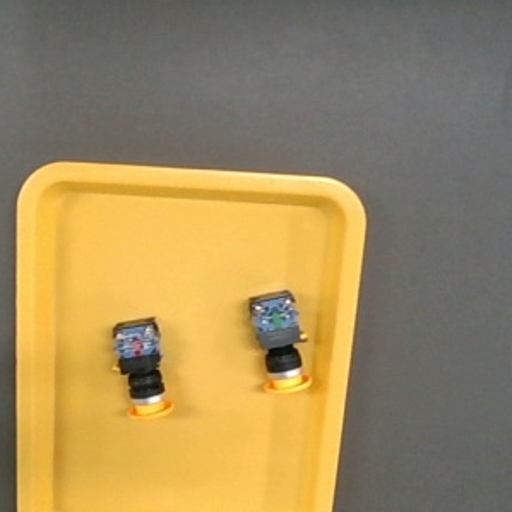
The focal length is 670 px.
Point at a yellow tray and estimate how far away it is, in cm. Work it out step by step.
Location: (221, 483)
Endpoints: (18, 356), (346, 377)
Apparent size = √((346 - 18)² + (377 - 356)²) = 329 px
Real size ≈ 26.2 cm
Depth = focal length · real size / apparent size = 670 · 26.2 / 329 = 53.4 cm
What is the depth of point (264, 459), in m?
0.572
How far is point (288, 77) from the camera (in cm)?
50.2
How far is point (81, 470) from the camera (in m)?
0.581
